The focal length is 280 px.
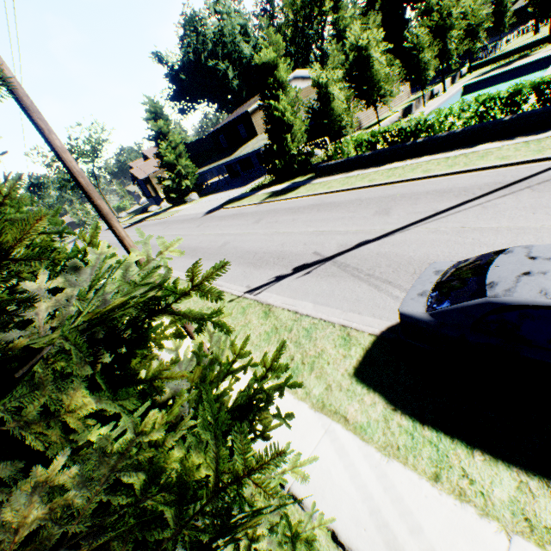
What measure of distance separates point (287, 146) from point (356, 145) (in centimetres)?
718

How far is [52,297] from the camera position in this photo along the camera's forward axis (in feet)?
6.92

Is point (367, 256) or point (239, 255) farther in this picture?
point (239, 255)

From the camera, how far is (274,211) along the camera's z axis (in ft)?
56.2

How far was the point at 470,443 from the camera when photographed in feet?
11.5

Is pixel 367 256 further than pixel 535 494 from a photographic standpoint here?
Yes

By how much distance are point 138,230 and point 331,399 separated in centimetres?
403

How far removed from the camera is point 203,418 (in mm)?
1364

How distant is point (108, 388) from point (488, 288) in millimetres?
4175

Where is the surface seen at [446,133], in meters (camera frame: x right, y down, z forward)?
(8.24, -6.87, 13.29)

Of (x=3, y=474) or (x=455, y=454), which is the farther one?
(x=455, y=454)

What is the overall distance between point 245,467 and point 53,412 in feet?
6.00

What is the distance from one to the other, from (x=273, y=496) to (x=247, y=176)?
39.5m

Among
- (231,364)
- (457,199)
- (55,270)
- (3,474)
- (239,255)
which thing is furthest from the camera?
(239,255)

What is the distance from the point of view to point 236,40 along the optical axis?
50.7 m

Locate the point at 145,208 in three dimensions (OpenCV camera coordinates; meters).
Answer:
(-27.40, -14.11, 58.25)

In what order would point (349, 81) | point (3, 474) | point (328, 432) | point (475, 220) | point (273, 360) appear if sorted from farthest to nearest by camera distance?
1. point (349, 81)
2. point (475, 220)
3. point (328, 432)
4. point (273, 360)
5. point (3, 474)

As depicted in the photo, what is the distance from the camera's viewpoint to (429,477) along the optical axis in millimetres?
3385

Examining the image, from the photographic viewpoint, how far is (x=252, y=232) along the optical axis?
1512 cm

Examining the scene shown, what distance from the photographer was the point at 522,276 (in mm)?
3391

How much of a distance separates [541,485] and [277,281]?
24.0 feet

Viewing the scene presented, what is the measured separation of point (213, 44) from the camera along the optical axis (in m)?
49.2

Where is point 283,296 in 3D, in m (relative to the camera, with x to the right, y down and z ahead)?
(0.25, 0.64, 8.42)
